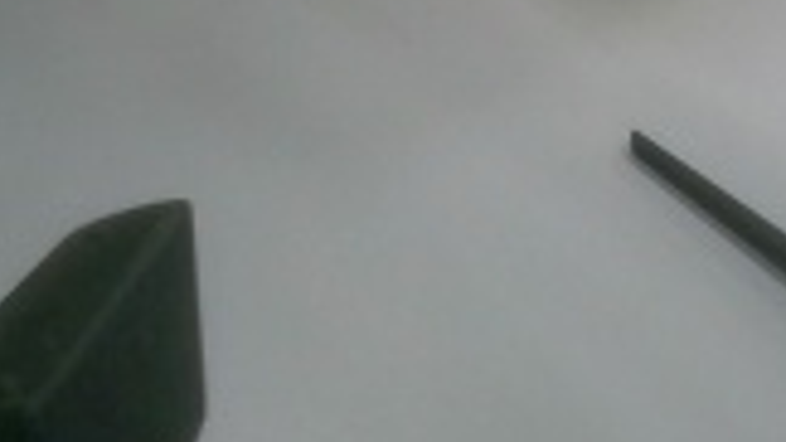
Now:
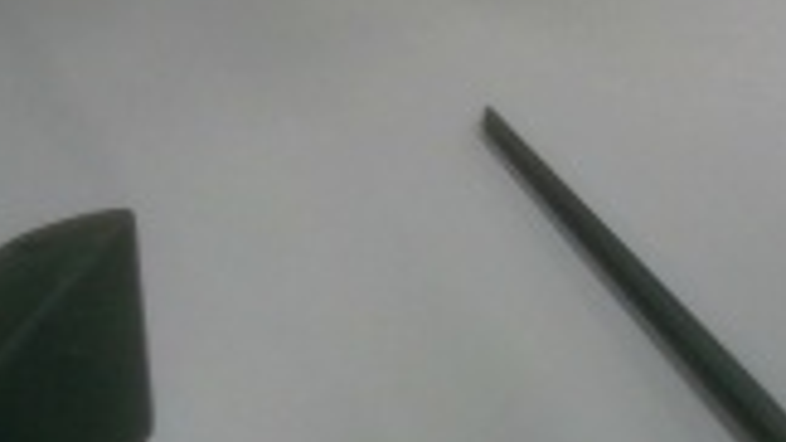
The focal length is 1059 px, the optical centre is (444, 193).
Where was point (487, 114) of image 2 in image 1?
[633, 137]
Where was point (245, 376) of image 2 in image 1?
[439, 405]
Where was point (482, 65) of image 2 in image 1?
[615, 94]
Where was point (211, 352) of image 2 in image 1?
[402, 386]
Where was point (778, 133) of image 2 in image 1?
out of view
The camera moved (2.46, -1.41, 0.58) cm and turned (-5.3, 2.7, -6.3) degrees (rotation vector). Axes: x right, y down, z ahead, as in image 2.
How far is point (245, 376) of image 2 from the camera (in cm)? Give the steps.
Match in image 1: (439, 405)
Lens distortion: small
Without the rotation = (439, 405) rotated by (5.3, -2.7, 6.3) degrees = (372, 301)
Shift in x = 372 - 245 = 127 px
Pixels from centre = 372 - 444 = -72 px
Depth = (focal length * move right - pixels from centre * move ahead) / shift = (1059 * 2.46 - (-72) * 0.58) / 127 = (2605.14 - (-41.76)) / 127 = 2646.9 / 127 = 20.8 cm
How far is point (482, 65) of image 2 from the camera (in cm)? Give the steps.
Match in image 1: (615, 94)
Lens distortion: small
Without the rotation = (615, 94) rotated by (5.3, -2.7, 6.3) degrees = (581, 12)
Shift in x = 581 - 482 = 99 px
Pixels from centre = 581 - 444 = 137 px
Depth = (focal length * move right - pixels from centre * move ahead) / shift = (1059 * 2.46 - 137 * 0.58) / 99 = (2605.14 - 79.46) / 99 = 2525.68 / 99 = 25.5 cm
